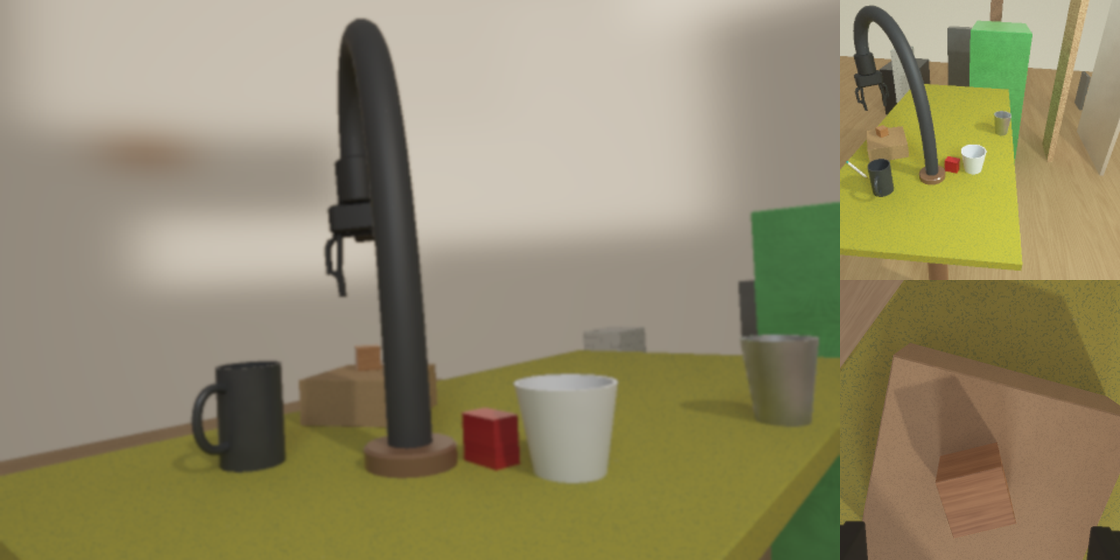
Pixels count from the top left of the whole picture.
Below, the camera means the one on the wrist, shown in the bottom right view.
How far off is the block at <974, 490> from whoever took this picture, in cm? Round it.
Roughly 18cm
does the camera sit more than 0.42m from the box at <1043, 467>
No
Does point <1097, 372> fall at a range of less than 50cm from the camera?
Yes
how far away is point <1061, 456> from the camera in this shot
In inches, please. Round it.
Roughly 8in
